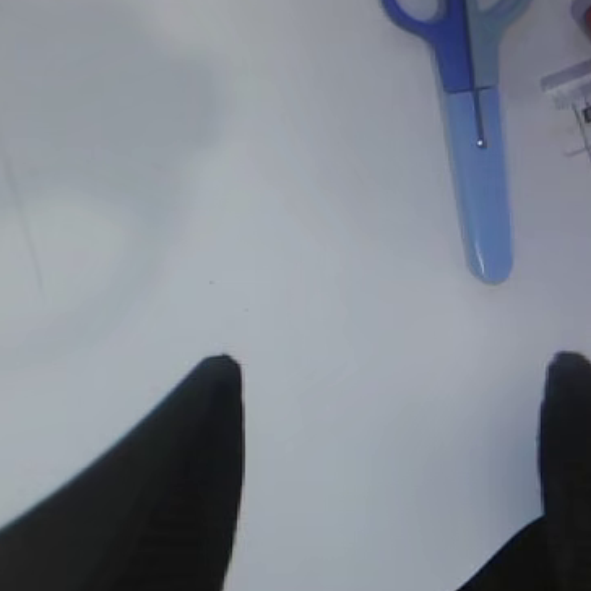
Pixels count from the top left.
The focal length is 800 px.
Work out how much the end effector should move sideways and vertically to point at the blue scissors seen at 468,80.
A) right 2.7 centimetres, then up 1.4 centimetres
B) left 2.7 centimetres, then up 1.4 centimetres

A) right 2.7 centimetres, then up 1.4 centimetres

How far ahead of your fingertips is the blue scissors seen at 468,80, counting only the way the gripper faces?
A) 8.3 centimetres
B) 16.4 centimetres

B) 16.4 centimetres

